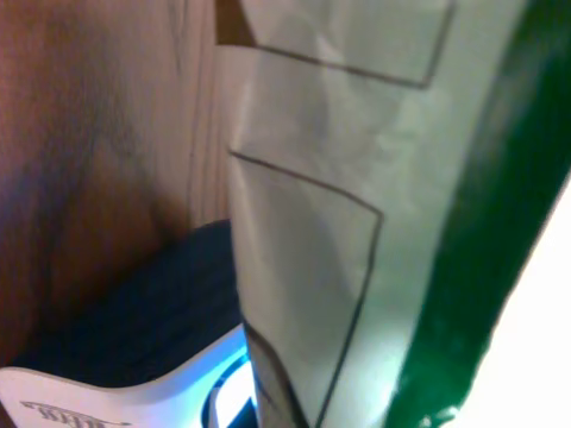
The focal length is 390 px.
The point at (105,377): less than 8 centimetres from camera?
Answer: No
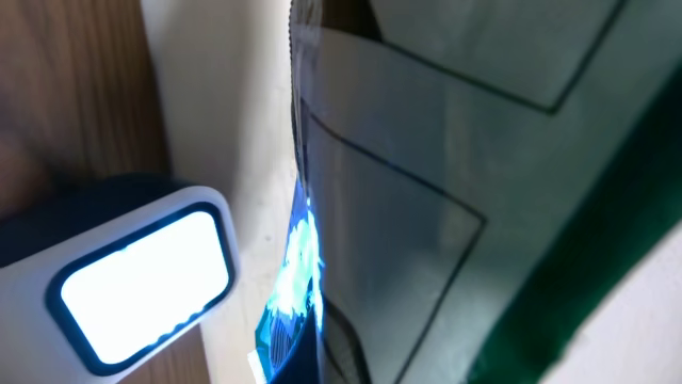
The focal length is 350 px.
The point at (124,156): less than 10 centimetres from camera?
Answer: No
